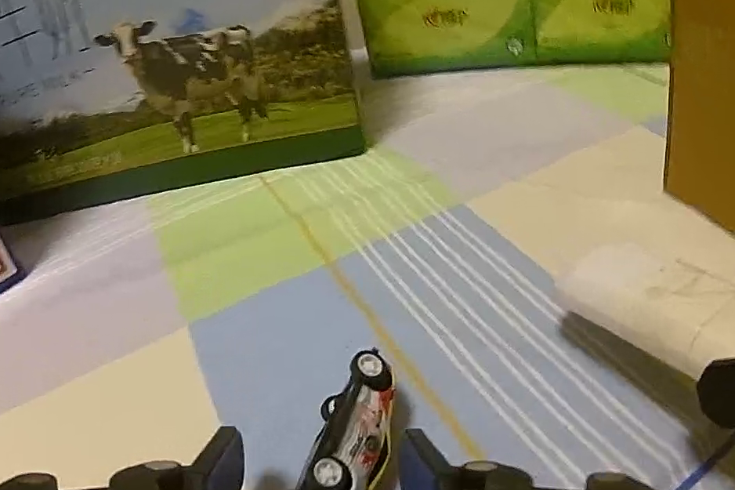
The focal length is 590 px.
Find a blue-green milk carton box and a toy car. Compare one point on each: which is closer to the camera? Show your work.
Blue-green milk carton box: at (143, 32), depth ≈ 29.2 cm
Toy car: at (348, 457), depth ≈ 15.4 cm
Comparison: 15.4 < 29.2
Closer to the camera: toy car
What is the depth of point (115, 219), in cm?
34.6
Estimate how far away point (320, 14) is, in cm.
28.7
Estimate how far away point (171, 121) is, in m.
0.328
